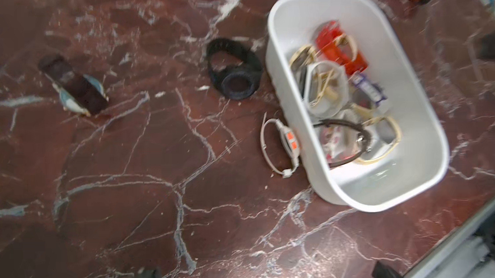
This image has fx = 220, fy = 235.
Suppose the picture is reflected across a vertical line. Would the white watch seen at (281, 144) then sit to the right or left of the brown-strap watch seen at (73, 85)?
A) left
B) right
A) left
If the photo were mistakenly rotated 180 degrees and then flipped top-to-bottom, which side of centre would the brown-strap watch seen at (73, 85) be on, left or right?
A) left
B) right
B) right
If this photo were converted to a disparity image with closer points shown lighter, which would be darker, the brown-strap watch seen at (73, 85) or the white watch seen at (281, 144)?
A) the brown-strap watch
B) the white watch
B) the white watch
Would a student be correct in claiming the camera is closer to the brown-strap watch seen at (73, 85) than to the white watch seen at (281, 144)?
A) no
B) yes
B) yes
